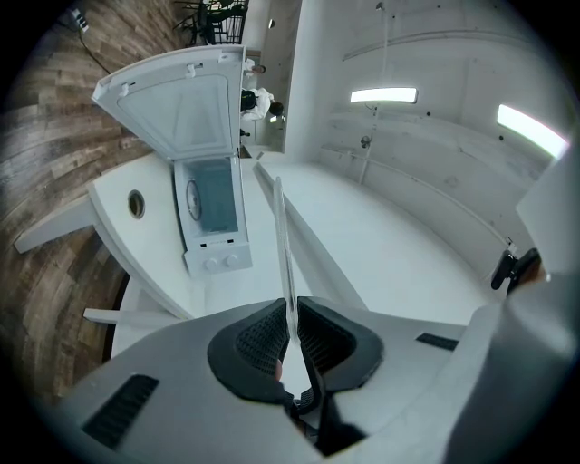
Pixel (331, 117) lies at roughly 2.34 metres from the camera.
